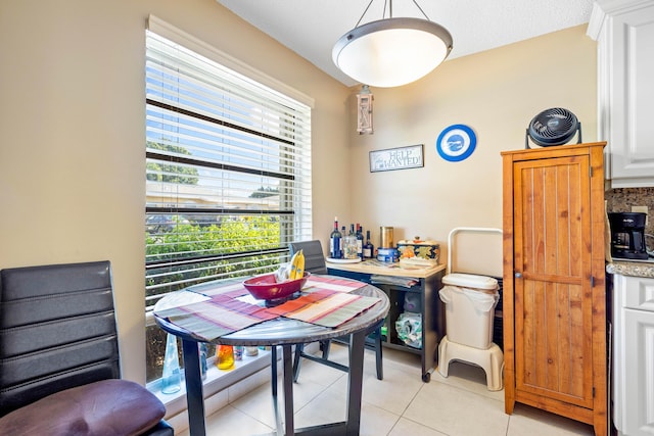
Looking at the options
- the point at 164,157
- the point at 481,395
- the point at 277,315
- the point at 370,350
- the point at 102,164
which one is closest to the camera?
the point at 277,315

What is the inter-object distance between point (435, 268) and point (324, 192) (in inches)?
49.5

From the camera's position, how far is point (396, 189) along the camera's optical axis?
10.0 ft

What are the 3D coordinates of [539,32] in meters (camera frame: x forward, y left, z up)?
(2.31, -1.64, 1.44)

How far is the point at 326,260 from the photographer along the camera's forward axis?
2854 mm

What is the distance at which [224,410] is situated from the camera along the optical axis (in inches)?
75.3

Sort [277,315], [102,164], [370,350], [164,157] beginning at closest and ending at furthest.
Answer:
[277,315]
[102,164]
[164,157]
[370,350]

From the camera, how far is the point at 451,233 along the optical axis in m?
2.69

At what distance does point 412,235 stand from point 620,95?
68.9 inches

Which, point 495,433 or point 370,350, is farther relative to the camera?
point 370,350

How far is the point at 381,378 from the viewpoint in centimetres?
230

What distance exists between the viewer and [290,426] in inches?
49.6

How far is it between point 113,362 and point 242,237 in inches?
42.5

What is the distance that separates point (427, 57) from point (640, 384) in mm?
1991

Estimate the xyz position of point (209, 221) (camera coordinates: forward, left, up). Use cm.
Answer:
(201, 79, -2)

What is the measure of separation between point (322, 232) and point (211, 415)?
170cm

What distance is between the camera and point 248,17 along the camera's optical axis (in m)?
2.18

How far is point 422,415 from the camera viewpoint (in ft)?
6.21

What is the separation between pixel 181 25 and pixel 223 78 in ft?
1.22

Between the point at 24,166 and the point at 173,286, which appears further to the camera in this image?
the point at 173,286

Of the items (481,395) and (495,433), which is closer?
(495,433)

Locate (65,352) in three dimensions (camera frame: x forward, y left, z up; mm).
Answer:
(1229, 1073, -554)

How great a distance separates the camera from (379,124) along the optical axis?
124 inches
